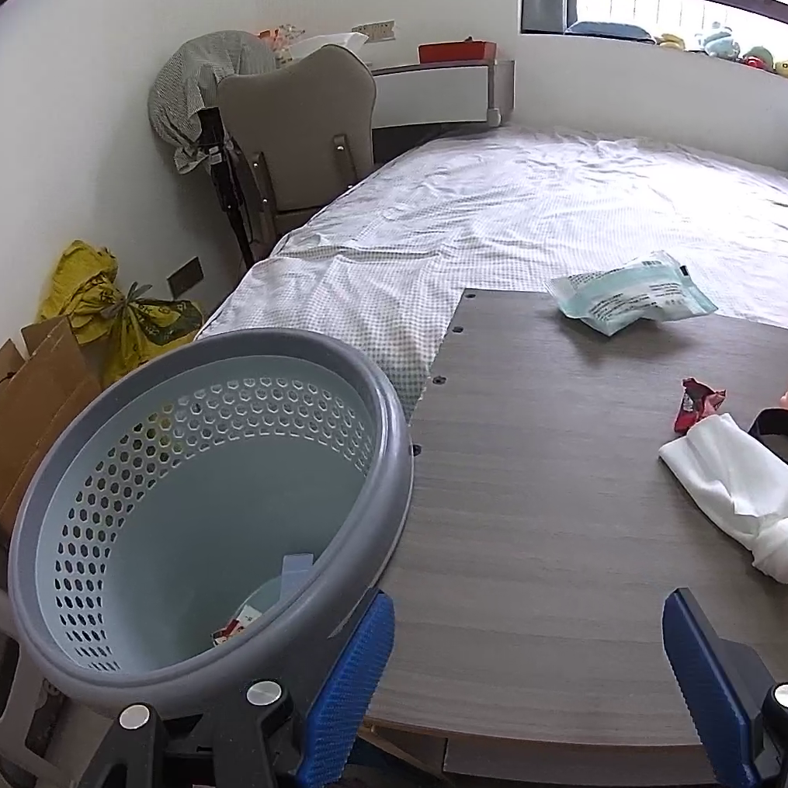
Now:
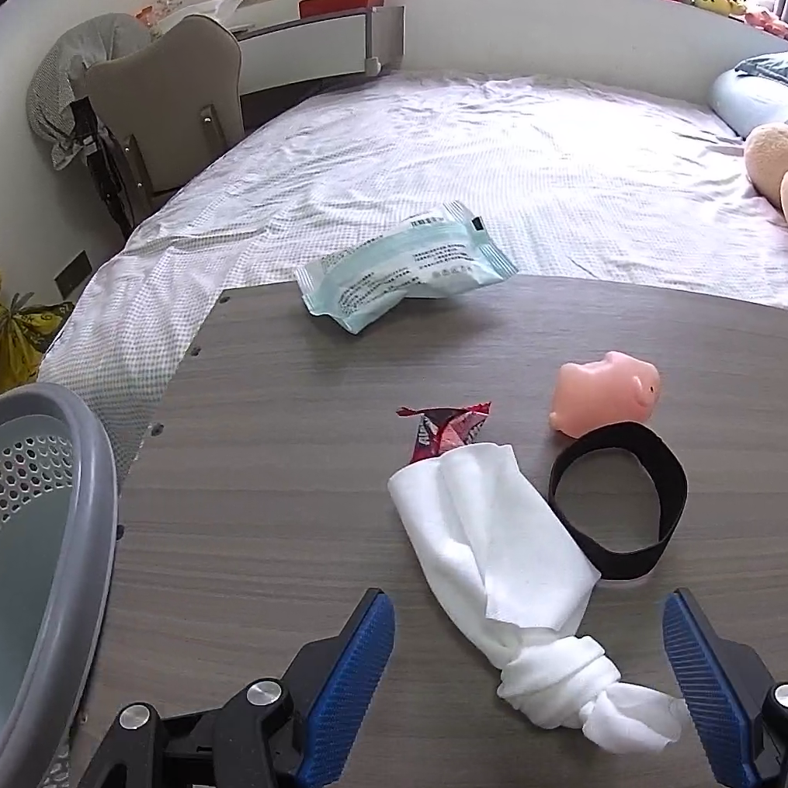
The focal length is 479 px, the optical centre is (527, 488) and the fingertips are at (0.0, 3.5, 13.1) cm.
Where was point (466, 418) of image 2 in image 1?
[714, 397]
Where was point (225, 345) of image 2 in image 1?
[486, 329]
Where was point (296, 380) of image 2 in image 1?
[564, 360]
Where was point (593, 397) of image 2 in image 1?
out of view
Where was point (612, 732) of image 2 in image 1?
out of view
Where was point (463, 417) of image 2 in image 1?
[712, 396]
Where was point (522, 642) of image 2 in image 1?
[760, 527]
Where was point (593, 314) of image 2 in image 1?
[765, 346]
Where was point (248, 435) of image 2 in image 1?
[535, 393]
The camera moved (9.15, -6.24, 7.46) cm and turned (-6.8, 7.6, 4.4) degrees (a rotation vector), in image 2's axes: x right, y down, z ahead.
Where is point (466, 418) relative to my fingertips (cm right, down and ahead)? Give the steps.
Same point in image 1: (714, 397)
Lens distortion: too large to triangulate
Depth ~ 18.7 cm
Right of the camera = (x - centre x) * depth / focal length = (466 - 527) * 18.7 / 479 = -2.4 cm
Down from the camera = (y - centre y) * depth / focal length = (418 - 488) * 18.7 / 479 = -2.7 cm
Offset = (right, down, depth) - fingertips = (-2.4, -2.7, 18.7) - (0.0, 3.5, 13.1) = (-2.4, -6.2, 5.6) cm
Would the fingertips close on that exact spot? no
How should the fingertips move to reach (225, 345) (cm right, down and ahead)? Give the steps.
Same point in image 1: (486, 329)
Lens distortion: too large to triangulate
Depth ~ 22.1 cm
Right of the camera ~ -17.0 cm
Down from the camera ~ -8.0 cm
Offset = (right, down, depth) - fingertips = (-17.0, -8.0, 22.1) - (0.0, 3.5, 13.1) = (-17.0, -11.5, 9.0) cm
Would the fingertips close on that exact spot? no
